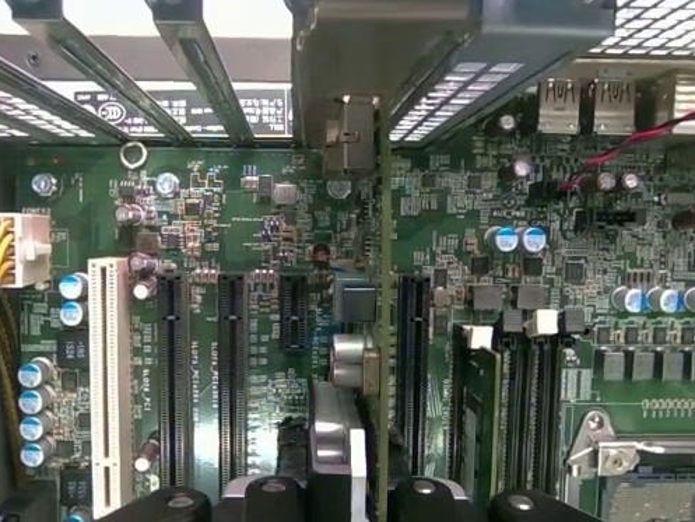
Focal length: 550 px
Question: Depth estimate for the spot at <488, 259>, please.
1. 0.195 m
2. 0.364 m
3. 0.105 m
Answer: 1

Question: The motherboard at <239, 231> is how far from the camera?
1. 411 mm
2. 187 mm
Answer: 2

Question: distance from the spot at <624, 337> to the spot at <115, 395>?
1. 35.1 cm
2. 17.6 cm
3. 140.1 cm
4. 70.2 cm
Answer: 2

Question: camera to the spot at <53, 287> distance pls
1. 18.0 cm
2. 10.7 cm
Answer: 1

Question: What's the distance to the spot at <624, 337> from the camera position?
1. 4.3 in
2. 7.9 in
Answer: 2

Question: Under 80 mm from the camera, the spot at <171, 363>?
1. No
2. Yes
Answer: 1

